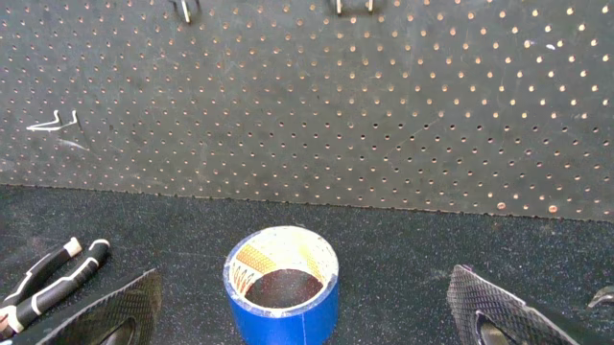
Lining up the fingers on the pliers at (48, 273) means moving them twenty-six centimetres left and sixteen centimetres down.
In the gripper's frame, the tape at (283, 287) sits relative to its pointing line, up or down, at fifteen centimetres down.
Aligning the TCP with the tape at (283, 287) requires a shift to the left.
